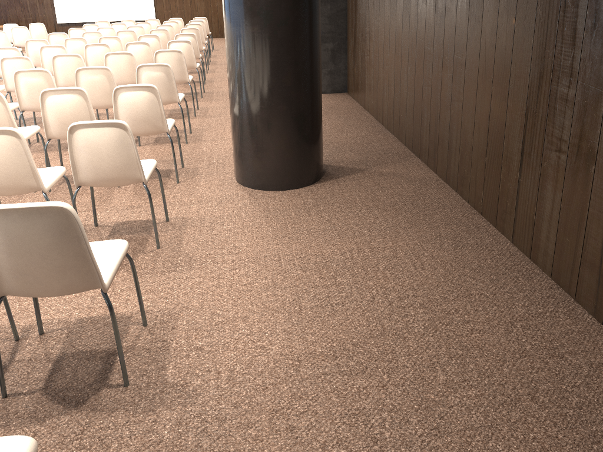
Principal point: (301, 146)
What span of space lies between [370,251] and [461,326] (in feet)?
2.79

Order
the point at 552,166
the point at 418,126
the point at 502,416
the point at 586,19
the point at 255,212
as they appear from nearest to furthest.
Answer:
1. the point at 502,416
2. the point at 586,19
3. the point at 552,166
4. the point at 255,212
5. the point at 418,126

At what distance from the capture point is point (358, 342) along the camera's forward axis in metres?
2.45

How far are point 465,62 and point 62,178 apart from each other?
362 cm

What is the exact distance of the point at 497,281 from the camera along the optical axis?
2.92 m

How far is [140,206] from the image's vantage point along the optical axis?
405 cm

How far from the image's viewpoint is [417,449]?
188 cm

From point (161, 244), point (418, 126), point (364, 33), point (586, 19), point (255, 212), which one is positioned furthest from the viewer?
point (364, 33)

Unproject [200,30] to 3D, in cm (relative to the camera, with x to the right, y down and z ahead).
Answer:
(-217, -249, 1107)

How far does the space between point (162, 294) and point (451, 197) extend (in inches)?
91.5

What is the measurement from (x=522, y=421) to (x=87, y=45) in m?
7.20

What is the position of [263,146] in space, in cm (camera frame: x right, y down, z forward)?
(-31, 0, 418)

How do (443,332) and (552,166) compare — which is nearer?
(443,332)

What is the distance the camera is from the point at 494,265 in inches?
121

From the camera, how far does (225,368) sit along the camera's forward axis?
231cm

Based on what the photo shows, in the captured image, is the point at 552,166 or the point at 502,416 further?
the point at 552,166

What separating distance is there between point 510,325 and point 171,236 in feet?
7.18

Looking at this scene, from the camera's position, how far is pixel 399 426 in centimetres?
198

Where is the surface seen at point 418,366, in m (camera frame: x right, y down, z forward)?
(0.52, 0.98, 2.29)

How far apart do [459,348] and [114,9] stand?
53.7 feet

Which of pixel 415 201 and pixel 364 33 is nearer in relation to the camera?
pixel 415 201

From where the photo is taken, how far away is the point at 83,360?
2384mm

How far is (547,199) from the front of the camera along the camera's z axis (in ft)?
9.53
